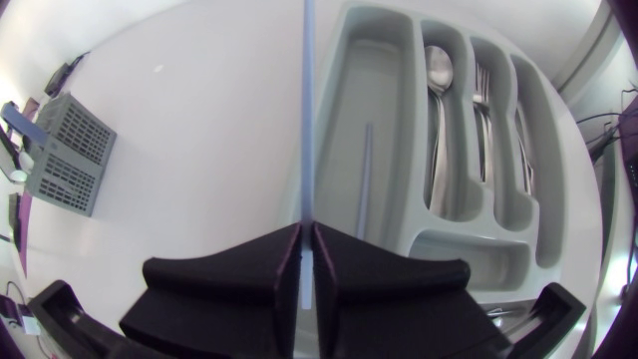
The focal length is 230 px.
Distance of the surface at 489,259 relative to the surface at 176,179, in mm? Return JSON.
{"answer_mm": 317}
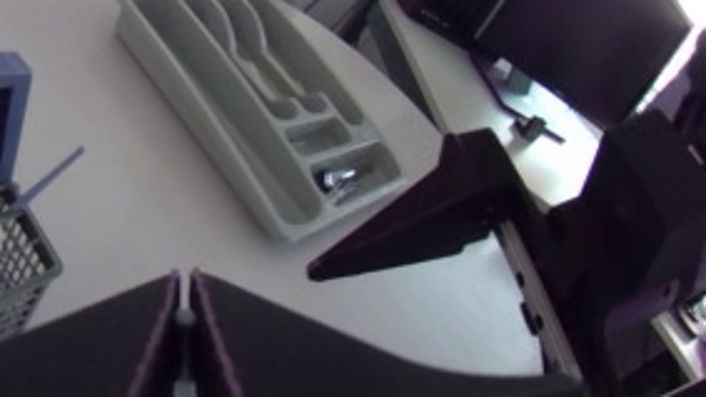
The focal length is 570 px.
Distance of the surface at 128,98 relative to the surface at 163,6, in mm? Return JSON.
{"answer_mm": 157}
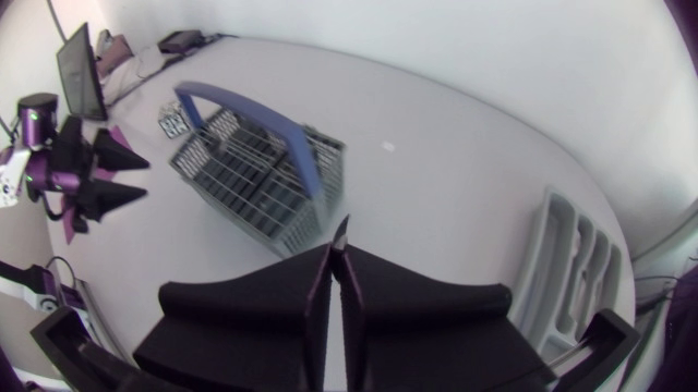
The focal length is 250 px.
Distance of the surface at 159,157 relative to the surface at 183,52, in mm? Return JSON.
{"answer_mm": 565}
